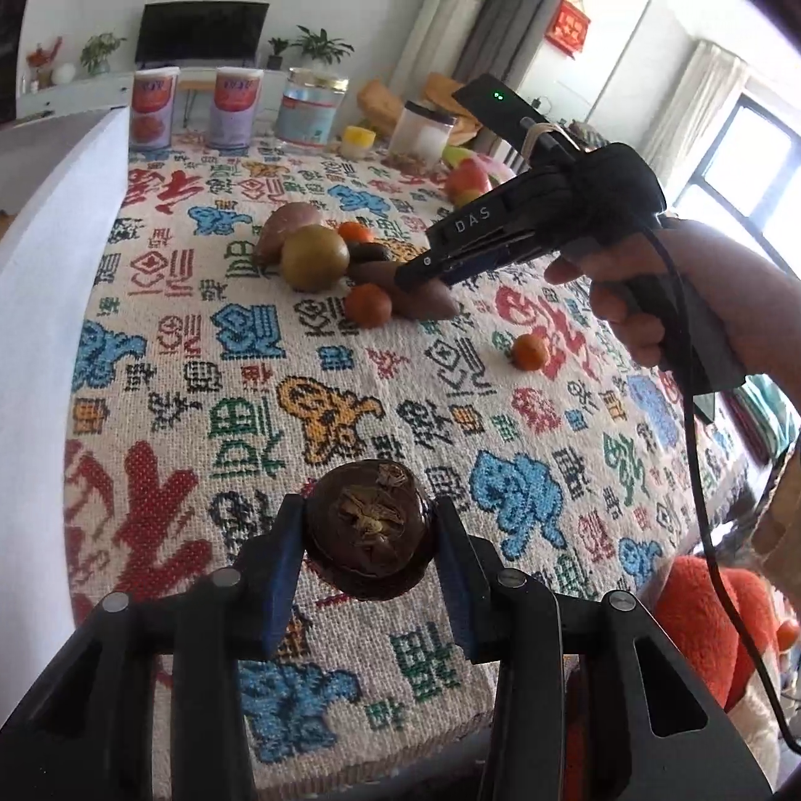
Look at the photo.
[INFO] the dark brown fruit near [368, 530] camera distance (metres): 0.101
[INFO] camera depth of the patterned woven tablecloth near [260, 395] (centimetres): 20.7
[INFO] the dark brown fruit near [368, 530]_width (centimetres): 3.8
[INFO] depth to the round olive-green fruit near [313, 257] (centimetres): 24.1
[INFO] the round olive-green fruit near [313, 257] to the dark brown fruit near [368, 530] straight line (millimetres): 198
